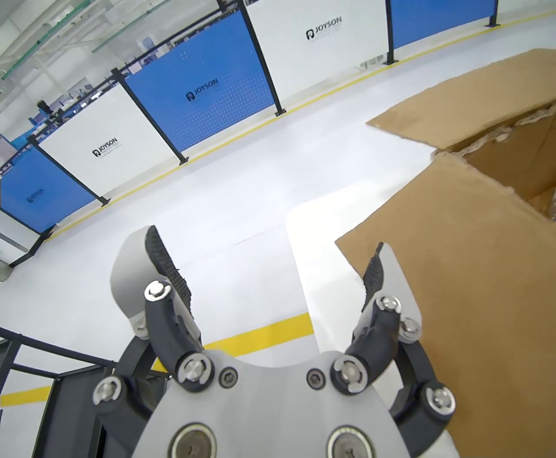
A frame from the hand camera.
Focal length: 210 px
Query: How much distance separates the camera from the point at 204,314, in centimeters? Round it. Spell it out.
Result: One hundred nineteen centimetres.
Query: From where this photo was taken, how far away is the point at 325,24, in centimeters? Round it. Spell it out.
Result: One hundred ninety-eight centimetres.
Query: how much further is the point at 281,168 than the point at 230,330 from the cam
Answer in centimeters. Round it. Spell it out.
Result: Sixty-nine centimetres.
